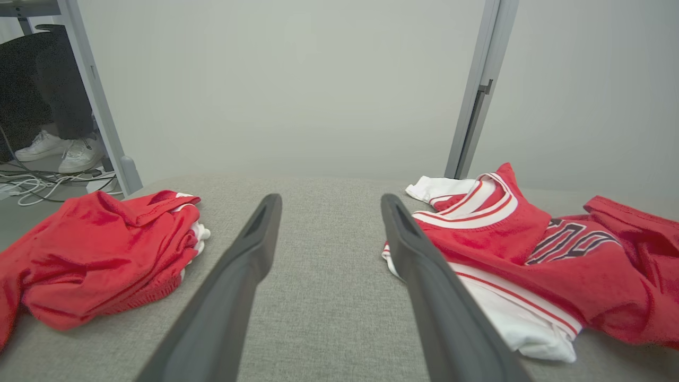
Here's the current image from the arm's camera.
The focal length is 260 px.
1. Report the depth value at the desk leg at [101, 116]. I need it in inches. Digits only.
28.7
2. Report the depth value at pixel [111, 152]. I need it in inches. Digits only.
30.9
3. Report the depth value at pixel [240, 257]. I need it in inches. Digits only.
2.9
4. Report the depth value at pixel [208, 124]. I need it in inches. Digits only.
27.9
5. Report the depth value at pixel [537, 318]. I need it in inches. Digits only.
7.6
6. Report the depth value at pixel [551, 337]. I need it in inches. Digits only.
7.0
